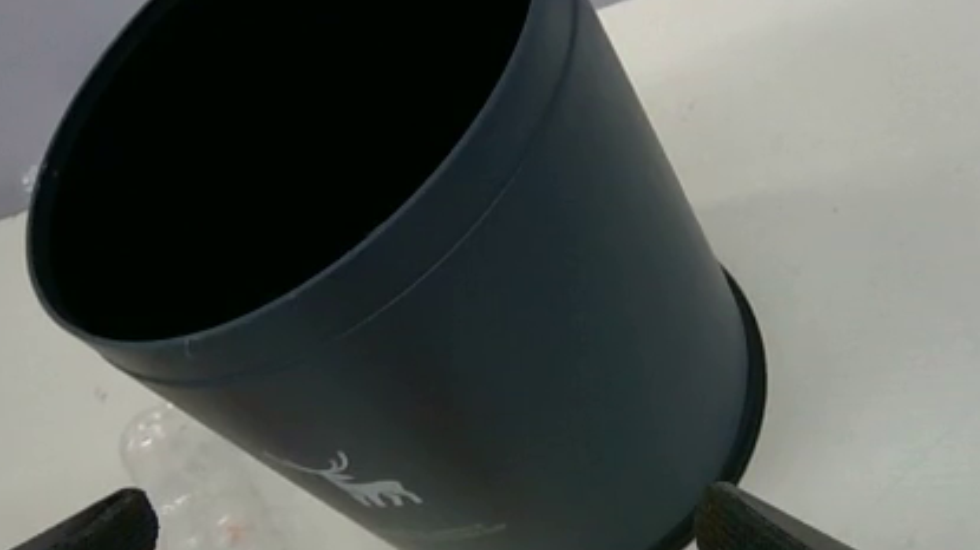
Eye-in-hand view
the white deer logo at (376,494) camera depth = 0.358 m
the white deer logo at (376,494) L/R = left
